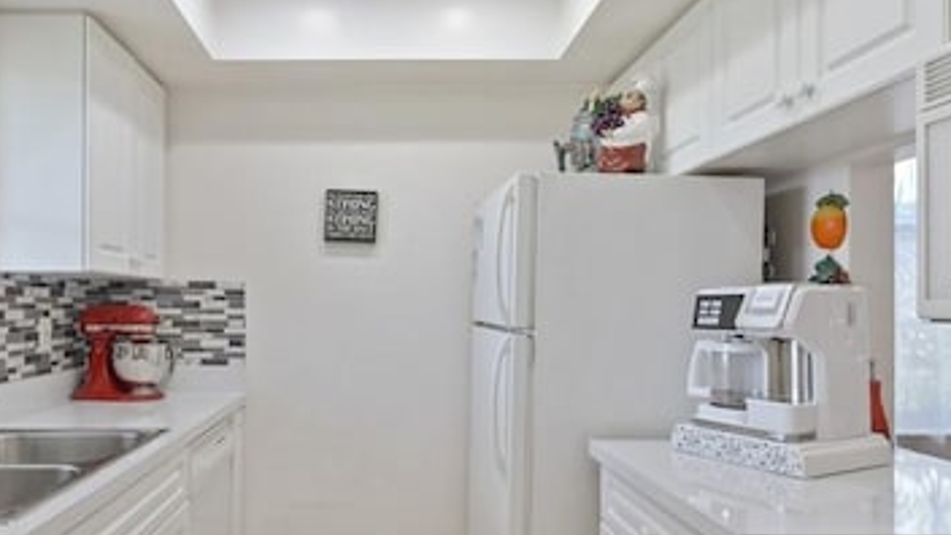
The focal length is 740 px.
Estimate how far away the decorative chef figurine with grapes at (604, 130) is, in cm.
242.4
